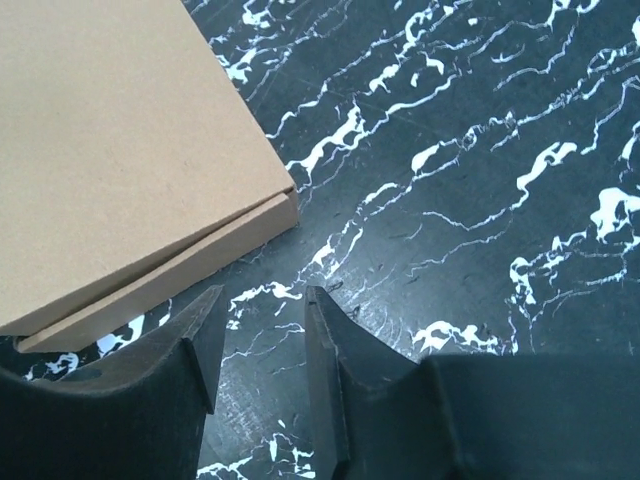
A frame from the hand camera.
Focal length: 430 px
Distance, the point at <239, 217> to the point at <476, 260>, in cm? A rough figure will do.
16cm

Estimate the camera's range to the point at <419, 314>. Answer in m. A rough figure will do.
0.29m

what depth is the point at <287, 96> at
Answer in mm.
336mm

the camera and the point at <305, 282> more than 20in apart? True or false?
false

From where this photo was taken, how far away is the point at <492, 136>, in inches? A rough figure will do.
13in

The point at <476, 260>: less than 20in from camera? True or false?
true

